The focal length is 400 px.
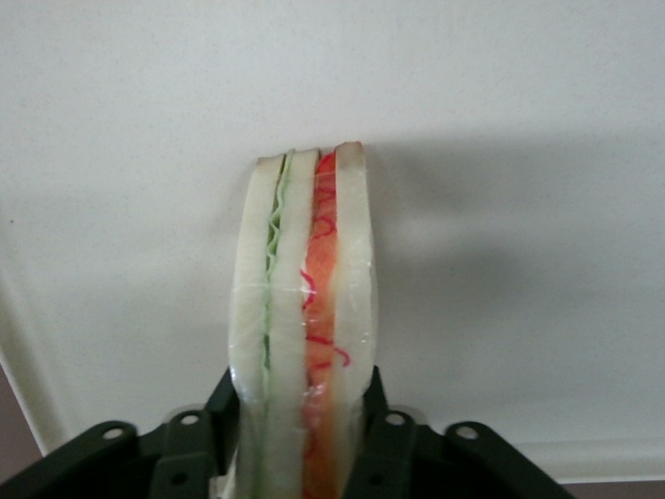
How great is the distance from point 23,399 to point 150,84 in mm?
189

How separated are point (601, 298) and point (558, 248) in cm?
3.6

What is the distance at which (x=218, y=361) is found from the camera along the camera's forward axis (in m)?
0.21

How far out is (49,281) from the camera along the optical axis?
0.646 ft

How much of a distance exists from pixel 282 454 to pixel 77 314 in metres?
0.14

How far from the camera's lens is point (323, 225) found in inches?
5.61

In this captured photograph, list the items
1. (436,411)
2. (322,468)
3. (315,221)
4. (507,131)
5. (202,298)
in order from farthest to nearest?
(436,411) → (202,298) → (507,131) → (315,221) → (322,468)

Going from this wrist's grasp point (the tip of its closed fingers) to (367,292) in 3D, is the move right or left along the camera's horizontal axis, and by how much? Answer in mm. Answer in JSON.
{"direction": "right", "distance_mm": 22}

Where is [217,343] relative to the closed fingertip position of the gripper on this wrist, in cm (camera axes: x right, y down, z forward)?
(-4.8, -0.7, 4.4)

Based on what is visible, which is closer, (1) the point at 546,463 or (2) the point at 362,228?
(2) the point at 362,228

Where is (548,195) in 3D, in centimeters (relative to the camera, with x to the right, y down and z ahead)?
(9.4, -2.6, 17.7)

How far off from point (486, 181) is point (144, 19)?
6.06 inches

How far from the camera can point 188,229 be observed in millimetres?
186

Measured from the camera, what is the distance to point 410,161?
0.570 feet

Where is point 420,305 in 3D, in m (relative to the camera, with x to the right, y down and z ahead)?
(0.042, 0.025, 0.198)

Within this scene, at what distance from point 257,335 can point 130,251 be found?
98 mm

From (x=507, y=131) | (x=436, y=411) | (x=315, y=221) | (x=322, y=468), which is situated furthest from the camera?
(x=436, y=411)

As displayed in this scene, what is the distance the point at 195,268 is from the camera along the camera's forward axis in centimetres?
19.3

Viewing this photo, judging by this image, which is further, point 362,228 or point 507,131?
point 507,131

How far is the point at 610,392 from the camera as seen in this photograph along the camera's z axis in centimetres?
21.3

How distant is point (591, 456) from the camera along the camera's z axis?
0.23 metres

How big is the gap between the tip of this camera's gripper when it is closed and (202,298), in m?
0.07

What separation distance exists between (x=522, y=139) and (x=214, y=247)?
0.14 m

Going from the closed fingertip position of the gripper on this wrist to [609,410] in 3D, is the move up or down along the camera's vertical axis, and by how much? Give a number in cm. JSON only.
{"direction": "down", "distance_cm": 3.2}

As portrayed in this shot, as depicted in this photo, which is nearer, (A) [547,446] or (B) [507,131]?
(B) [507,131]

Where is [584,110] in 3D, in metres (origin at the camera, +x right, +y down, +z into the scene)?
(0.102, -0.059, 0.165)

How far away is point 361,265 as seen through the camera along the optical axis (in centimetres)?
13.3
